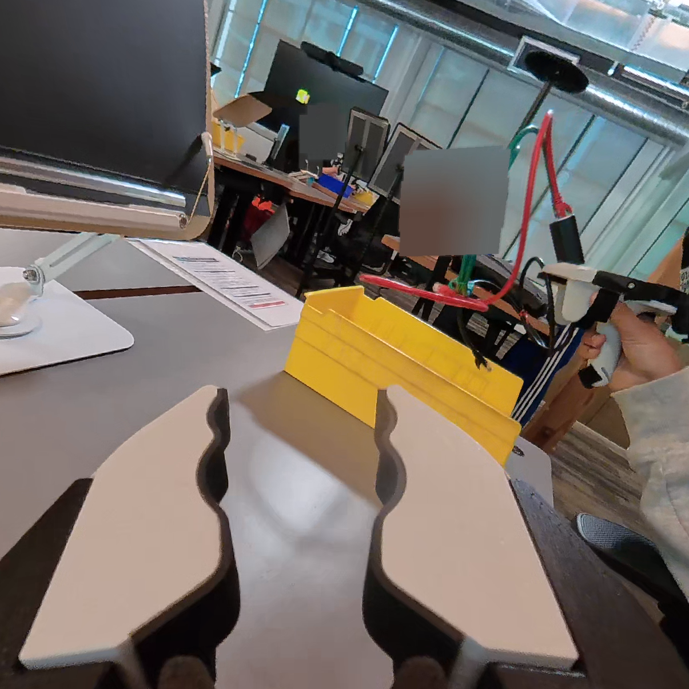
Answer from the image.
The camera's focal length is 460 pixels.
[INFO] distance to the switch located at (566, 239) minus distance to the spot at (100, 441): 11 inches
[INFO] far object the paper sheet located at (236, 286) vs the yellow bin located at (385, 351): the paper sheet
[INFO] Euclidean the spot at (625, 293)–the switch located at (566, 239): 4 inches
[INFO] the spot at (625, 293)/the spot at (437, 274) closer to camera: the spot at (625, 293)
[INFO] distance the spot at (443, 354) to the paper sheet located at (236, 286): 14 inches
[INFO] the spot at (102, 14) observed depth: 14 inches
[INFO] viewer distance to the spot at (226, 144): 113 inches
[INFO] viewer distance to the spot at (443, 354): 28 inches
